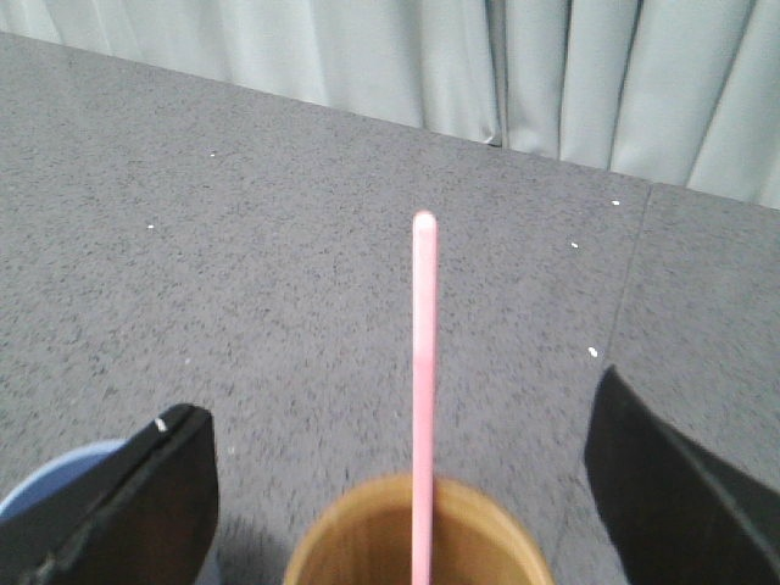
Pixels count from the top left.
Prompt: Starting at the bamboo cylinder seen at (366, 542) in the picture, would you move down or up to reach the chopstick seen at (423, 390)?
Response: up

Prompt: Based on the image, should the gripper go right or left to line up with the bamboo cylinder seen at (366, 542)?
Response: left

